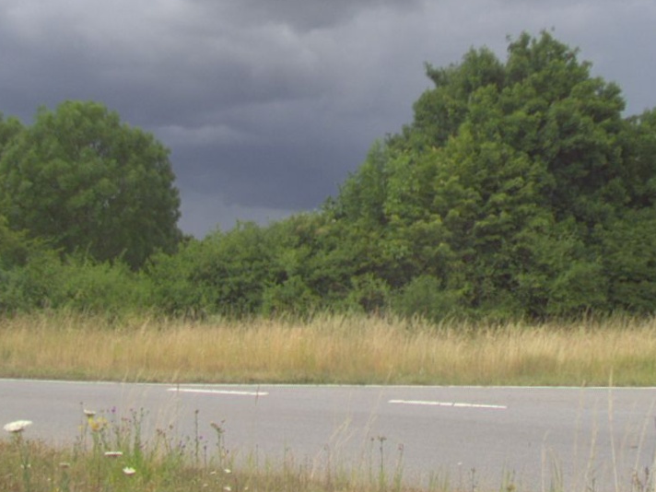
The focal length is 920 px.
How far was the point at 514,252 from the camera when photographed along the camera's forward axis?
27.2 meters

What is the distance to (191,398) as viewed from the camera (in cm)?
1188

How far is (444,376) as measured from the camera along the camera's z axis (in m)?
16.0

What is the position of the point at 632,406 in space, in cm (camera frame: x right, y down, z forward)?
(364, 188, 1117)

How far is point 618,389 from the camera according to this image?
532 inches

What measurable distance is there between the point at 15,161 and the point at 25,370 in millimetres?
17293

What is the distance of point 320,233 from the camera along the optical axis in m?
27.9

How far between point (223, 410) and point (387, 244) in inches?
685

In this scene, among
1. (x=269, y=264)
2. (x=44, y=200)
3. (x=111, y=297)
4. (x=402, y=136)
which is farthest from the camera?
(x=402, y=136)

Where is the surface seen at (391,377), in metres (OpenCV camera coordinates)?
(1.03, 2.08, 15.09)

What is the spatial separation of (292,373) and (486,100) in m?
16.3

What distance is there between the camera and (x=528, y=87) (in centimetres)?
3080

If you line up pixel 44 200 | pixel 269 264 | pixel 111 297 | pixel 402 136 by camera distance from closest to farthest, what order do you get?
pixel 111 297 → pixel 269 264 → pixel 44 200 → pixel 402 136

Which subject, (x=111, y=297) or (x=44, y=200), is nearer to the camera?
(x=111, y=297)

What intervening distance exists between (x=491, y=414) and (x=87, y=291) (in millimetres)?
17635

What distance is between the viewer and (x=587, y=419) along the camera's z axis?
1000 centimetres

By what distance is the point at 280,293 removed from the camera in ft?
86.1

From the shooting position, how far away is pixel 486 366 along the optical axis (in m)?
16.5

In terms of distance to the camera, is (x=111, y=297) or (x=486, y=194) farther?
(x=486, y=194)

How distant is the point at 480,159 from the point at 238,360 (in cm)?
1475

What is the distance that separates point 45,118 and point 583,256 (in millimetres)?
18908

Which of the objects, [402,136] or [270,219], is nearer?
[270,219]

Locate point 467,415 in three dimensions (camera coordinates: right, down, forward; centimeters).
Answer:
(155, 184, 1029)
